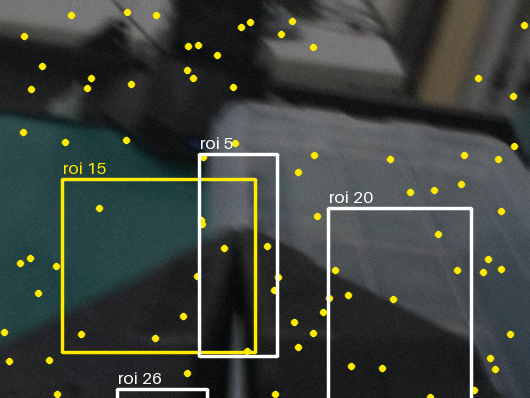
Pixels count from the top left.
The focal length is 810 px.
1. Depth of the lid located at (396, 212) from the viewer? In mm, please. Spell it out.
five hundred fifty-two millimetres
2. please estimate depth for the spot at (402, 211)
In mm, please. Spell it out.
five hundred fifty-two millimetres
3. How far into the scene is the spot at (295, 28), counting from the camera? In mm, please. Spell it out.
one thousand two hundred eight millimetres
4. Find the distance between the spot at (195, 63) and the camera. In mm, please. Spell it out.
seven hundred nine millimetres
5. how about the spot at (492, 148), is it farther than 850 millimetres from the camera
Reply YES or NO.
NO
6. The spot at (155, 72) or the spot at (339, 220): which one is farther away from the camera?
the spot at (155, 72)
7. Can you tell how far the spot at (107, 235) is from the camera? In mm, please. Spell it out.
six hundred fifty-five millimetres
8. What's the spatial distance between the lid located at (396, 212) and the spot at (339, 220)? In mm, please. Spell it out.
thirty-nine millimetres
